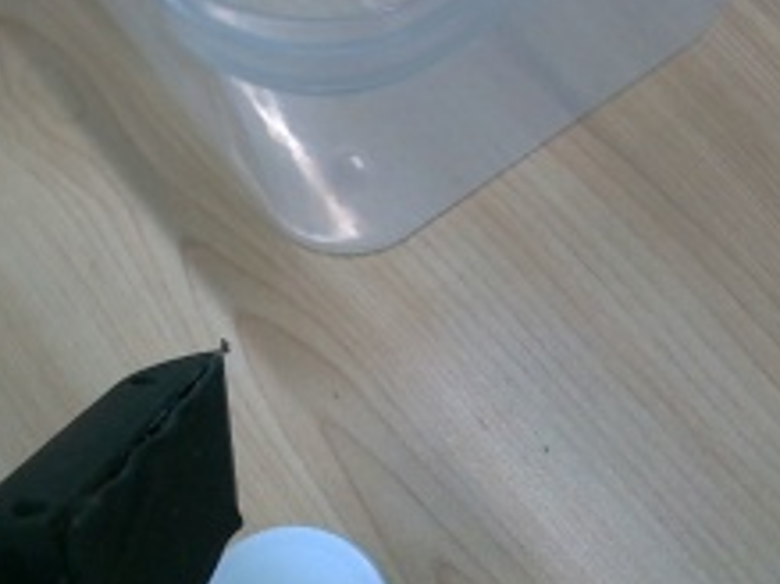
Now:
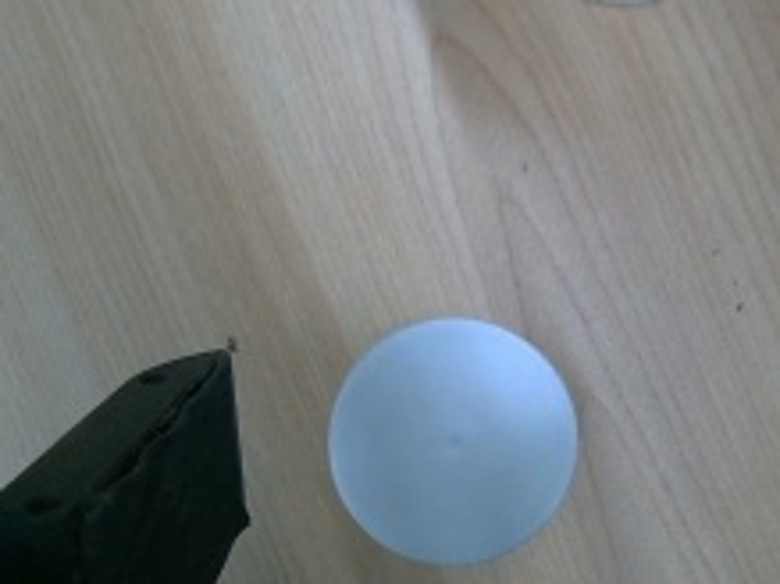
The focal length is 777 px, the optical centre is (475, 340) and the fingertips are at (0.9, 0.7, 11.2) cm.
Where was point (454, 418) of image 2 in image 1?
out of view
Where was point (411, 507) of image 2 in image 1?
out of view
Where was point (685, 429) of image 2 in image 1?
[535, 566]
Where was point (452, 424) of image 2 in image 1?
out of view
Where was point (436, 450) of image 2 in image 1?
out of view
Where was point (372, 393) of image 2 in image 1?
out of view
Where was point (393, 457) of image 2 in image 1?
out of view
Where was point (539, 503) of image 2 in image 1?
out of view
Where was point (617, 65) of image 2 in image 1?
[387, 295]
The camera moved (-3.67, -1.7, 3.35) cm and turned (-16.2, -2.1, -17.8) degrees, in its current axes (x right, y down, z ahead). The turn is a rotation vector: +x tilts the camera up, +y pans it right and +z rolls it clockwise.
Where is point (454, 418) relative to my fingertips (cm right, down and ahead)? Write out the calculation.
Match in image 1: out of view, so can't triangulate
Estimated depth ≈ 12.6 cm
Right of the camera = (x − centre x) × depth / focal length = (454 − 475) × 12.6 / 777 = -0.3 cm
Down from the camera = (y − centre y) × depth / focal length = (418 − 340) × 12.6 / 777 = 1.3 cm
Offset = (right, down, depth) − fingertips = (-0.3, 1.3, 12.6) − (0.9, 0.7, 11.2) = (-1.2, 0.6, 1.4) cm
If I closed now, would that point be between the fingertips? maybe
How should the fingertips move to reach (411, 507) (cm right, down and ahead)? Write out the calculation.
Match in image 1: out of view, so can't triangulate
Estimated depth ≈ 12.5 cm
Right of the camera = (x − centre x) × depth / focal length = (411 − 475) × 12.5 / 777 = -1.0 cm
Down from the camera = (y − centre y) × depth / focal length = (507 − 340) × 12.5 / 777 = 2.7 cm
Offset = (right, down, depth) − fingertips = (-1.0, 2.7, 12.5) − (0.9, 0.7, 11.2) = (-1.9, 2.0, 1.3) cm
If I closed now, would that point be between the fingertips? no
